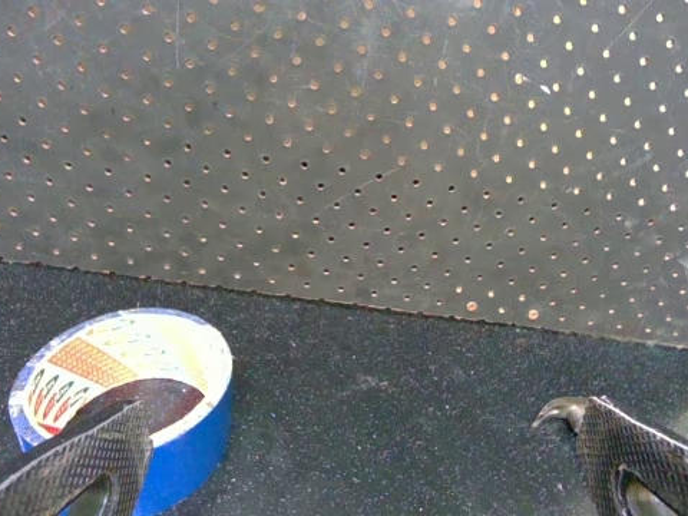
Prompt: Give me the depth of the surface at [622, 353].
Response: I'd estimate 14.2 in.

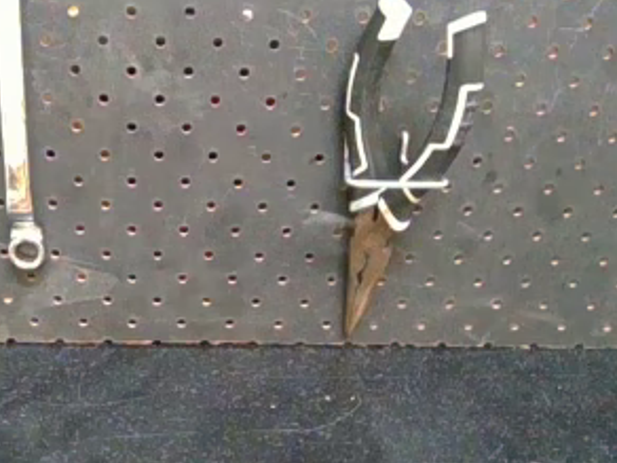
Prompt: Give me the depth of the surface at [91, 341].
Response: I'd estimate 14.0 in.

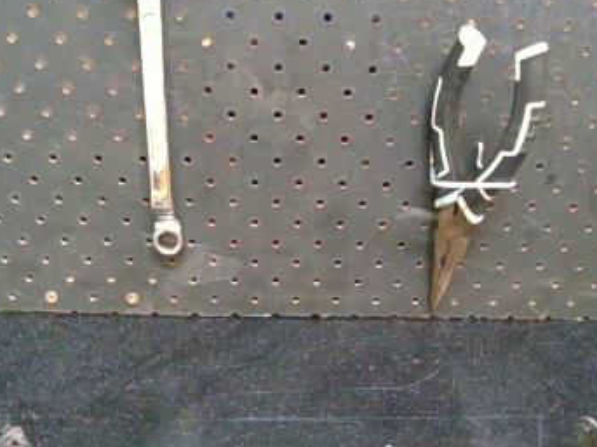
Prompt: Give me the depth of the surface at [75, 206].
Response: I'd estimate 13.4 in.

